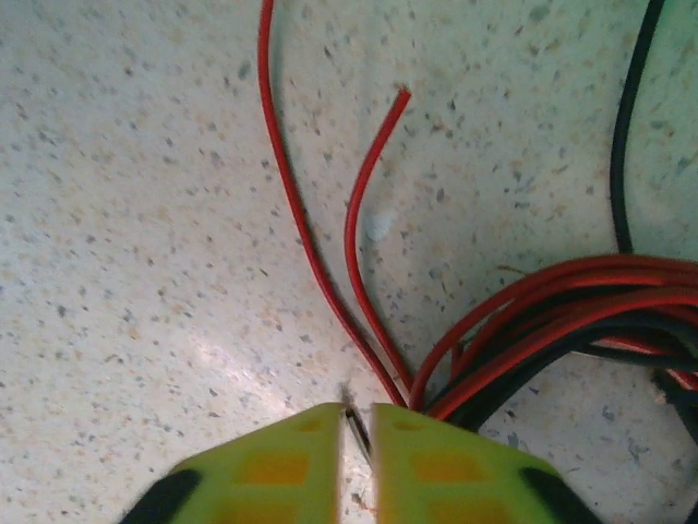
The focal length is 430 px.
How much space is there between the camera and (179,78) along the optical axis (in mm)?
135

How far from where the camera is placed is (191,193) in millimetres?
137

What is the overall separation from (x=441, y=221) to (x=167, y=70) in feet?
0.325

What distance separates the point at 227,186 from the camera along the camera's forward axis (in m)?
0.134

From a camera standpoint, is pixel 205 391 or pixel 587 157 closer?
pixel 587 157

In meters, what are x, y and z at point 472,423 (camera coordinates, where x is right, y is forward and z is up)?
(0.031, 0.107, -0.040)

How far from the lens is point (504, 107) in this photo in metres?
0.116

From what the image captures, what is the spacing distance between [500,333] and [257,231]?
76 millimetres

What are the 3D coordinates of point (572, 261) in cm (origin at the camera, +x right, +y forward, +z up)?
(5.0, 9.5, 0.1)

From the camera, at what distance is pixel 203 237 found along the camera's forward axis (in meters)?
0.137

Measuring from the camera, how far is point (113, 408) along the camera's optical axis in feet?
0.483

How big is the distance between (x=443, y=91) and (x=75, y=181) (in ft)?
0.409

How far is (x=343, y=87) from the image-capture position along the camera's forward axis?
12.5 cm

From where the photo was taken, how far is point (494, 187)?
4.64 inches

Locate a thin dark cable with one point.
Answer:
[357,429]

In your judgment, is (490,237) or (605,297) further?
(490,237)

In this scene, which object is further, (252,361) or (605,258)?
(252,361)

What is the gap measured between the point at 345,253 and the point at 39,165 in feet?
0.374
